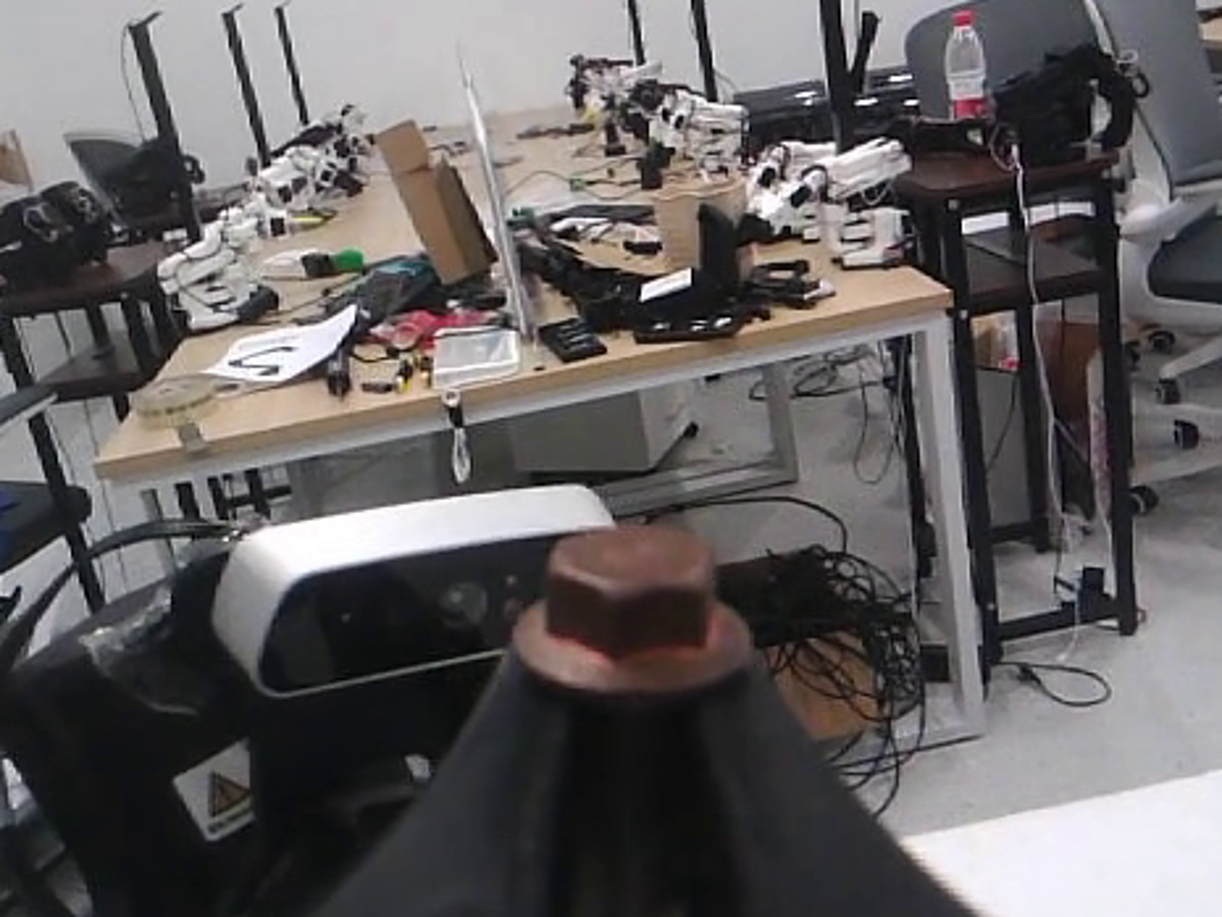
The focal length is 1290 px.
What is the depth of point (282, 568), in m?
0.225
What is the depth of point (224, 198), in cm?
300.5
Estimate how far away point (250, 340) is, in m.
2.146
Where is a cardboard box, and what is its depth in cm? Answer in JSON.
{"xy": [432, 193], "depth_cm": 218.2}
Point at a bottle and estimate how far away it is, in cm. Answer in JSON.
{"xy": [963, 53], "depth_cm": 220.2}
